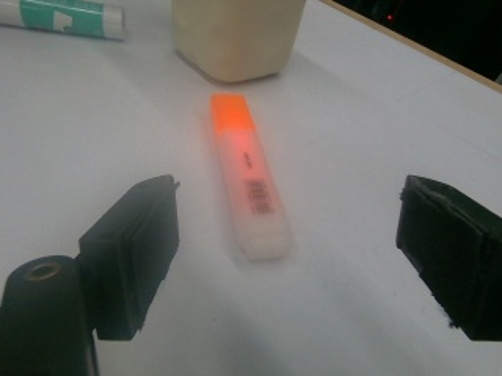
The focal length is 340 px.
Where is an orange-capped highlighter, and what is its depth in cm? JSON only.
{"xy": [256, 206], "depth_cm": 16.0}
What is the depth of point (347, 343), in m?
0.138
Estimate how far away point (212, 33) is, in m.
0.234
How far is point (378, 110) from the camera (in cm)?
28.7
